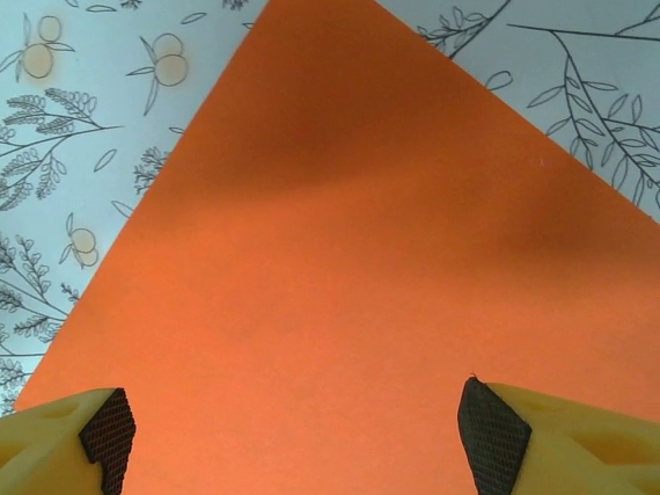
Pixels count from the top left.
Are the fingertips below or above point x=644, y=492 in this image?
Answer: Above.
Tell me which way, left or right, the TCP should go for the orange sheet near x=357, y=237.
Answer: Right.
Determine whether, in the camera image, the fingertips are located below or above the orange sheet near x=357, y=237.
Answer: Below.
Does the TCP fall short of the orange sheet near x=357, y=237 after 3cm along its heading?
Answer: Yes.
